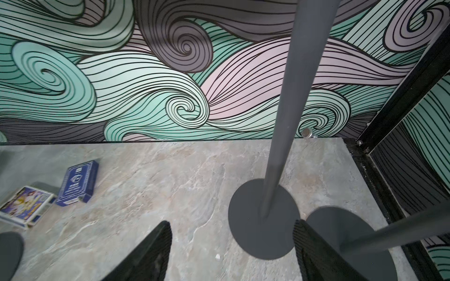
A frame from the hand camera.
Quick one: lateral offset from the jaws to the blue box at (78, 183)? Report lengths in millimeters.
Left: 353 mm.
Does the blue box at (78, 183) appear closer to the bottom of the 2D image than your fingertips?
No.
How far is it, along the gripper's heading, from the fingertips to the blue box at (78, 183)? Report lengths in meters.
0.221 m.
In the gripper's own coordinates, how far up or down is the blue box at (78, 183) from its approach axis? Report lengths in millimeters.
Down: 162 mm.
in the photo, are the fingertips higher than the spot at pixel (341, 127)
No.
